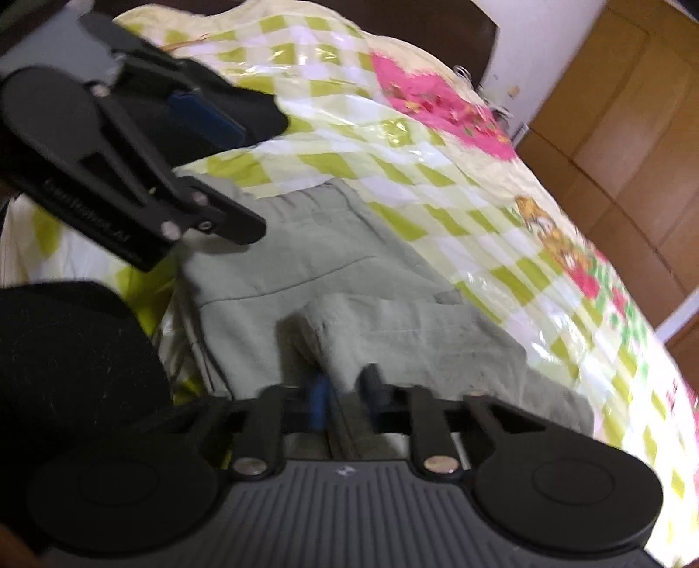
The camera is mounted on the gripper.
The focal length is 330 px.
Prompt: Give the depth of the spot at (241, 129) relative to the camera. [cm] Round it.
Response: 18 centimeters, roughly.

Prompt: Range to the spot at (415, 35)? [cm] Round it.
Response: Maybe 90 centimeters.

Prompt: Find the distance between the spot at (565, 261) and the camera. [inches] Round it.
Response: It's roughly 22 inches from the lens.

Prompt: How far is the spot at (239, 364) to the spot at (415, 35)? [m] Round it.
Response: Estimated: 1.28 meters.

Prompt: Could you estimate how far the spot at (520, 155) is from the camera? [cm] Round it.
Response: Roughly 198 centimeters.

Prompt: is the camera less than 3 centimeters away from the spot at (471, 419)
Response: no

